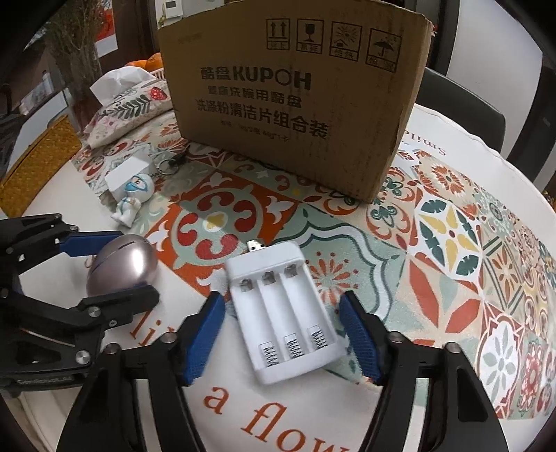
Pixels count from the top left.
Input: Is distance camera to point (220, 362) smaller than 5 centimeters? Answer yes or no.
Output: No
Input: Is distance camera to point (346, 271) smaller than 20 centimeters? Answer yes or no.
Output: Yes
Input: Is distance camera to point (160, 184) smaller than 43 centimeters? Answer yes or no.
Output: Yes
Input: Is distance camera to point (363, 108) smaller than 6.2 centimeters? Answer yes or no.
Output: No
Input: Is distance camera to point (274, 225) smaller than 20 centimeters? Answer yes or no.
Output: Yes
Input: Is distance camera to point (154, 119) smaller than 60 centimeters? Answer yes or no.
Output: Yes
